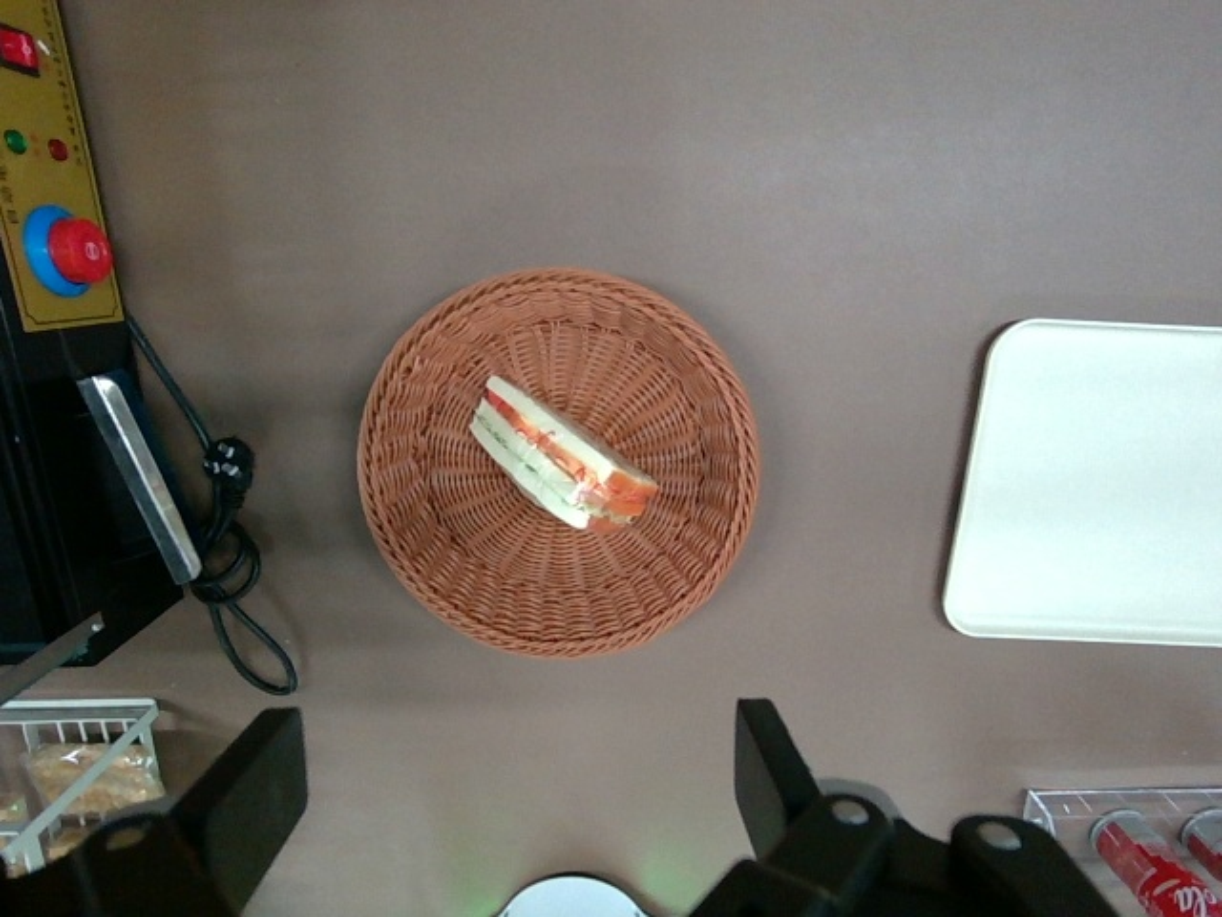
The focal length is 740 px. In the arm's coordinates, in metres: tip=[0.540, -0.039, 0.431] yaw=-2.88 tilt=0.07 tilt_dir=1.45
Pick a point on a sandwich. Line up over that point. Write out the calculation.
Sandwich: pixel (558, 461)
Spot straight below the gripper: (612, 410)
Gap right in the image: about -0.032 m
Gap up in the image: about -0.020 m
Image right, in the arm's axes = (cos(yaw), sin(yaw)) = (cos(-2.88), sin(-2.88)) = (-0.966, -0.259)
Image up, in the arm's axes = (-sin(yaw), cos(yaw)) = (0.259, -0.966)
Move = gap right * image right + gap up * image up = -0.032 * (-0.966, -0.259) + (-0.020) * (0.259, -0.966) = (0.026, 0.028) m
New position = tip + move = (0.540, -0.039) + (0.026, 0.028) = (0.566, -0.011) m
Distance to move = sqrt(0.026^2 + 0.028^2) = 0.038 m
Lined up before moving (within 0.02 m)? 0.038 >= 0.02, so no
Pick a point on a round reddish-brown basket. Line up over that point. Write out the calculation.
Round reddish-brown basket: pixel (430, 554)
Spot straight below the gripper: (612, 410)
Gap right in the image: about -0.141 m
Gap up in the image: about -0.109 m
Image right, in the arm's axes = (cos(yaw), sin(yaw)) = (cos(-2.88), sin(-2.88)) = (-0.966, -0.259)
Image up, in the arm's axes = (-sin(yaw), cos(yaw)) = (0.259, -0.966)
Move = gap right * image right + gap up * image up = -0.141 * (-0.966, -0.259) + (-0.109) * (0.259, -0.966) = (0.108, 0.142) m
New position = tip + move = (0.540, -0.039) + (0.108, 0.142) = (0.648, 0.103) m
Distance to move = sqrt(0.108^2 + 0.142^2) = 0.178 m
Lined up before moving (within 0.02 m)? 0.178 >= 0.02, so no
